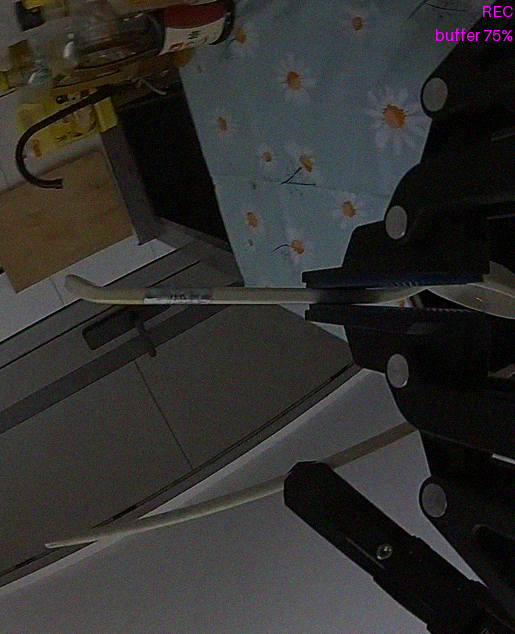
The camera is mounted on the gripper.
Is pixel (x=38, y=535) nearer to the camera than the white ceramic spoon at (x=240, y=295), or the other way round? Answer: the white ceramic spoon at (x=240, y=295)
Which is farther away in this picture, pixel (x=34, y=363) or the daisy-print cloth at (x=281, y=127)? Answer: pixel (x=34, y=363)
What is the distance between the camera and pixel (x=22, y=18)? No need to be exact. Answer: 24 cm
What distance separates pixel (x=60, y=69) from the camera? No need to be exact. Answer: 36 cm
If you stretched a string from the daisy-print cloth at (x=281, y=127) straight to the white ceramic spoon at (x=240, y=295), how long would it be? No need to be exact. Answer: 38 cm
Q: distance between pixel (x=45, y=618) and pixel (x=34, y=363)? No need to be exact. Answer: 108 cm
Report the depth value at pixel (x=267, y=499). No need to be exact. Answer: 153 cm
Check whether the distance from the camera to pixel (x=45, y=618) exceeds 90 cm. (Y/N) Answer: Y
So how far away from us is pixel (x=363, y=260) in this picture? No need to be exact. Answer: 10 cm
